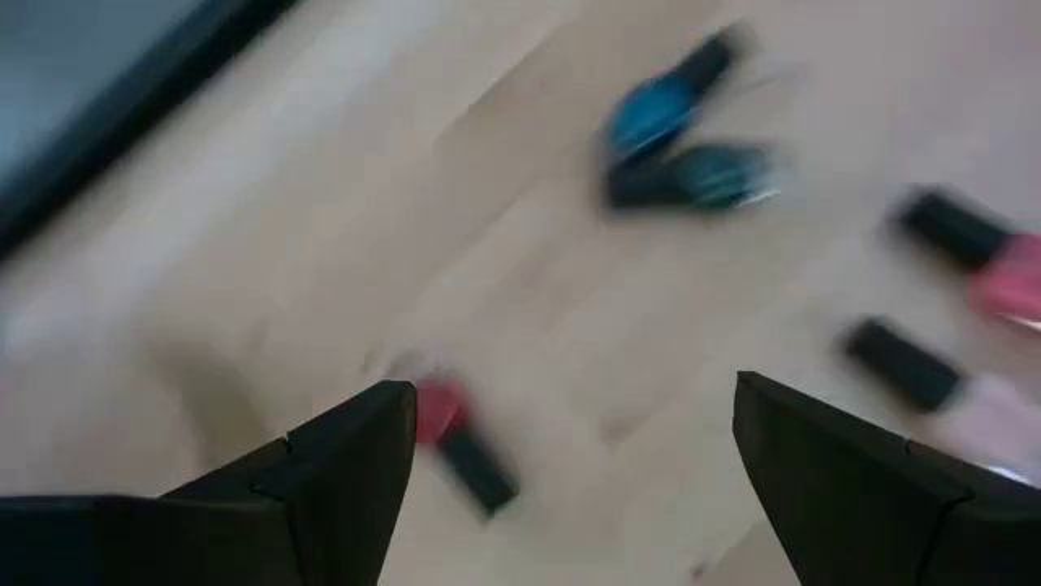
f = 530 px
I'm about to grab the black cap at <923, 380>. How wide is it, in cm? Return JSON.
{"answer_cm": 1.5}

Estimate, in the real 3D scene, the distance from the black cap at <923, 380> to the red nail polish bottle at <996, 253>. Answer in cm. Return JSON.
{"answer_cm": 4.7}

